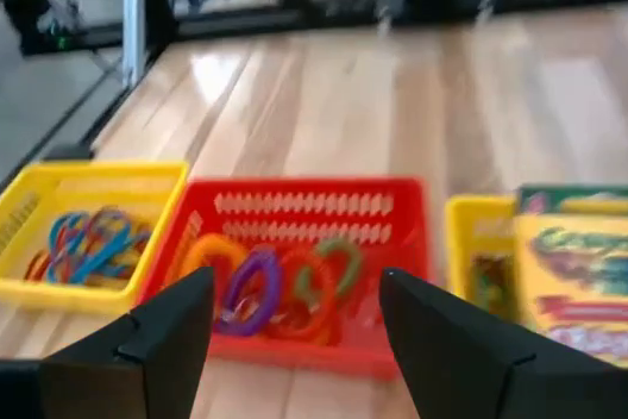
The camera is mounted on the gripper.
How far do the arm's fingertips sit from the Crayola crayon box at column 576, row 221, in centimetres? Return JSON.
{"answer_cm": 16.1}

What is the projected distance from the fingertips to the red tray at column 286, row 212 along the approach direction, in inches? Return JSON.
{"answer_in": 5.9}

